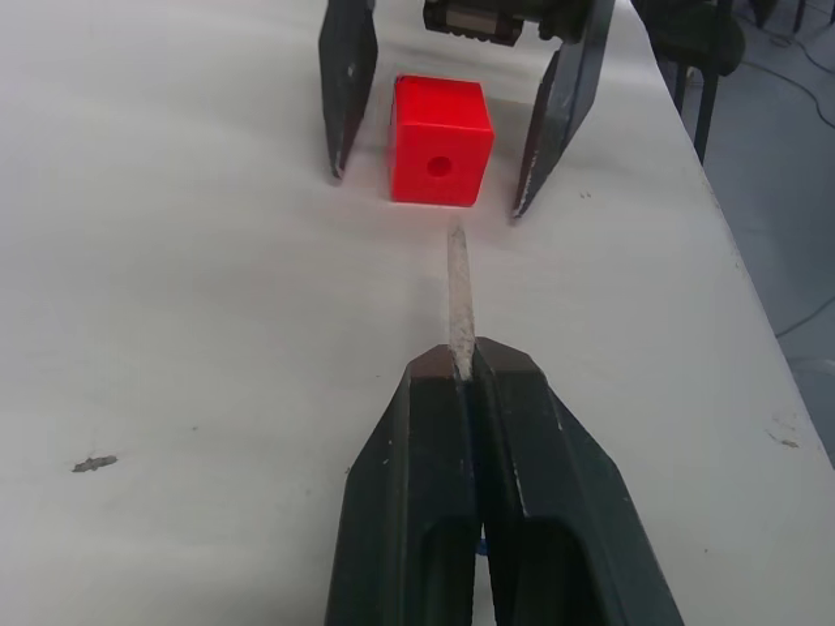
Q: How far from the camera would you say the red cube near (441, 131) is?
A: About 144 mm.
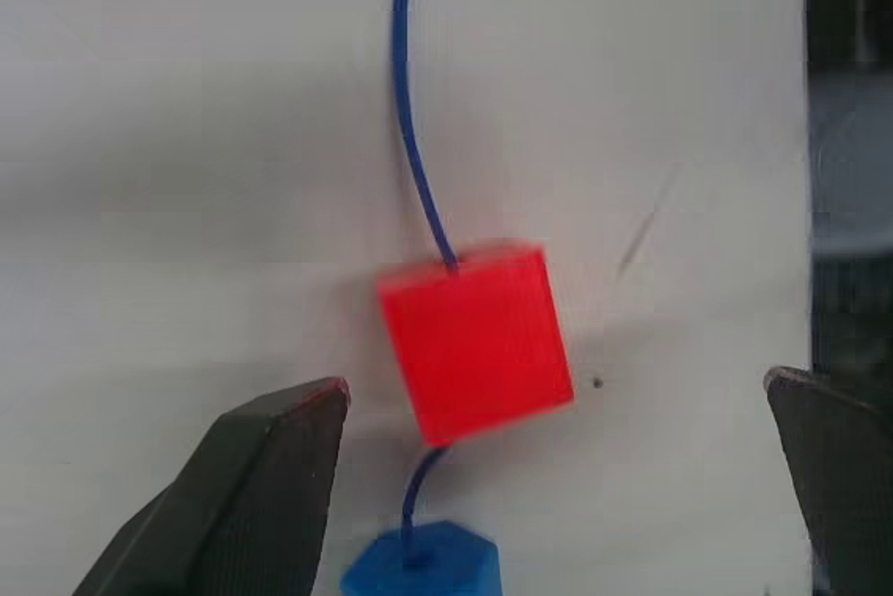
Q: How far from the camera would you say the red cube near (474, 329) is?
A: About 103 mm.
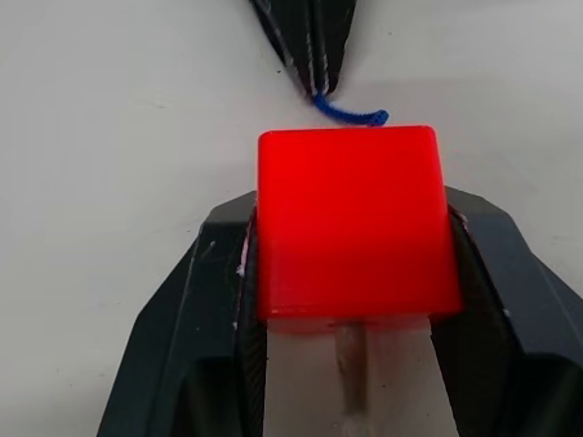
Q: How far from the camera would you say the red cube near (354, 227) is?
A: About 75 mm.
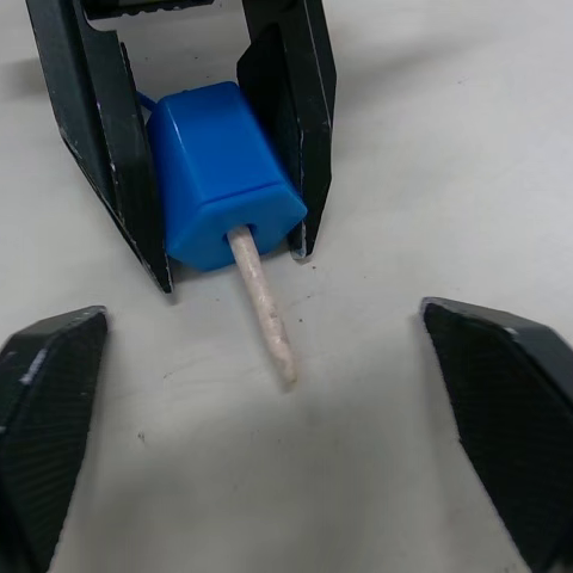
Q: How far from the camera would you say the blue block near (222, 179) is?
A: About 91 mm.
